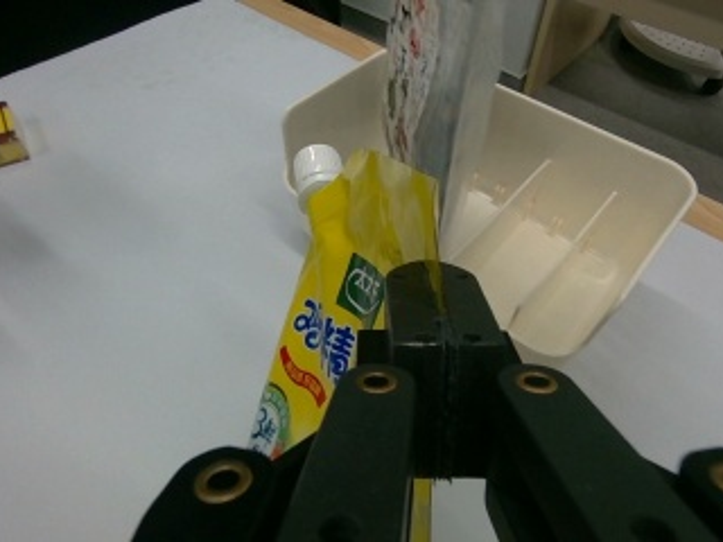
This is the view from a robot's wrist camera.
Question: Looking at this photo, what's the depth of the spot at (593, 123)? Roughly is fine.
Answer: The spot at (593, 123) sits about 1.44 meters away.

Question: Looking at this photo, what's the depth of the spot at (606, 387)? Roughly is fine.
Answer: The spot at (606, 387) sits about 0.29 meters away.

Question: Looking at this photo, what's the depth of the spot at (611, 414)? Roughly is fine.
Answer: The spot at (611, 414) sits about 0.28 meters away.

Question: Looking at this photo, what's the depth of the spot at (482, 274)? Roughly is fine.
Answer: The spot at (482, 274) sits about 0.34 meters away.

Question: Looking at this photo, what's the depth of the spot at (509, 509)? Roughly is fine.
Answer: The spot at (509, 509) sits about 0.07 meters away.

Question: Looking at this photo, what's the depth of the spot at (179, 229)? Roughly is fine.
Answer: The spot at (179, 229) sits about 0.38 meters away.

